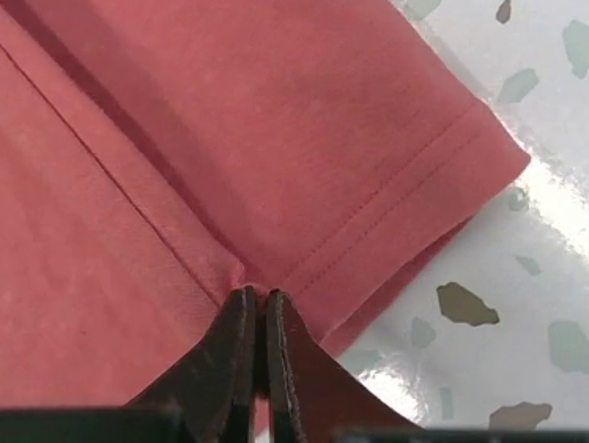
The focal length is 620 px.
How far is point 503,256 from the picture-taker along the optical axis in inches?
7.17

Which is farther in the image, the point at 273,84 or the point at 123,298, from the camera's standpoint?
the point at 123,298

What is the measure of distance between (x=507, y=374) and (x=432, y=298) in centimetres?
3.2

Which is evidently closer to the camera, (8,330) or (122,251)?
(122,251)

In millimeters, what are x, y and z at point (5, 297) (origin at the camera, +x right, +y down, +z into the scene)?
(-103, 27, 215)

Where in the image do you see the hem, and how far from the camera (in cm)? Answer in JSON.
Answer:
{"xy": [381, 240], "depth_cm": 18.1}

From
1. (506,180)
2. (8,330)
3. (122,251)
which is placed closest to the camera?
(506,180)

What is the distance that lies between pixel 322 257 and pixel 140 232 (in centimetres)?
5.6

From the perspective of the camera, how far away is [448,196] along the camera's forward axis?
0.577 ft

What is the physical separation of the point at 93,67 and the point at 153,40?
0.070ft

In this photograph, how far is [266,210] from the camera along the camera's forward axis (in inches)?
7.38

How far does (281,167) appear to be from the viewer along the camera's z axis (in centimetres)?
18.5

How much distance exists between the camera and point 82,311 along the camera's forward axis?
0.691ft

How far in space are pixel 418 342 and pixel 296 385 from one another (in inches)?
4.28

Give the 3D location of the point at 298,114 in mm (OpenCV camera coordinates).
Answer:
(1, -31, 182)

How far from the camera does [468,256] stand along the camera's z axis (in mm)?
184

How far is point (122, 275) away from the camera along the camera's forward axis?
20.5cm

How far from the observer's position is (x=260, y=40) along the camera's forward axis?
0.592ft
